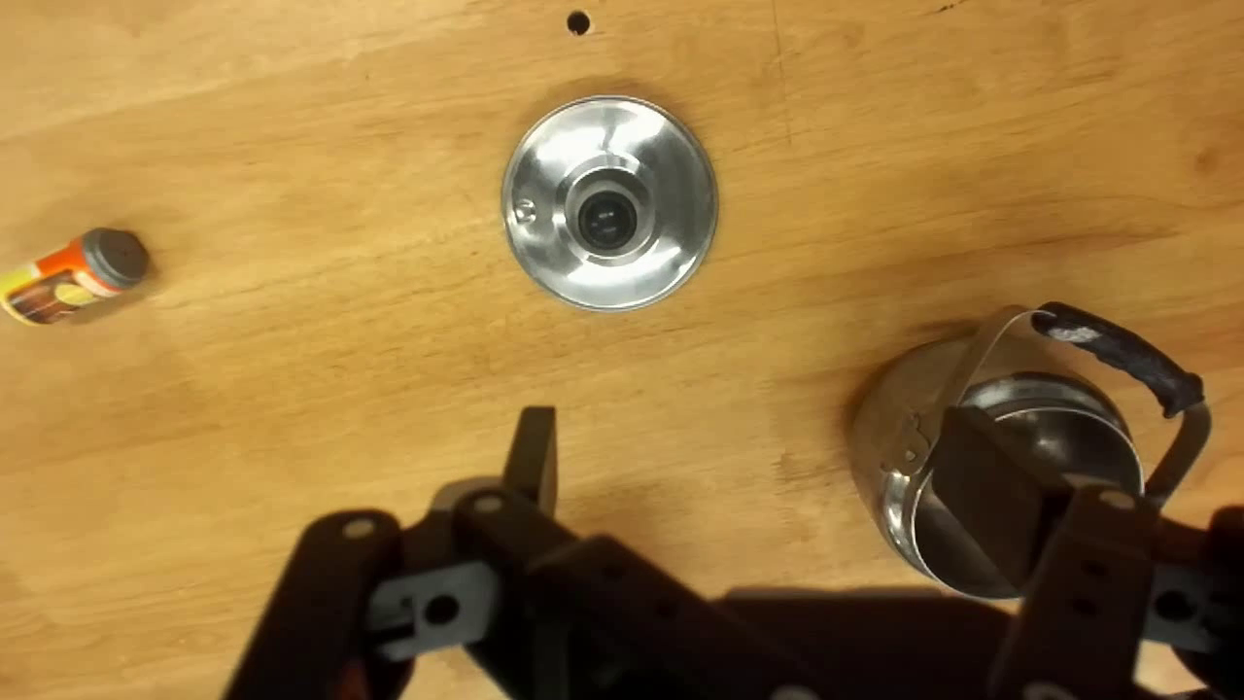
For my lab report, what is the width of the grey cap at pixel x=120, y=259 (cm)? 2.5
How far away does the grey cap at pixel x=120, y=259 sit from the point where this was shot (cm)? 31.1
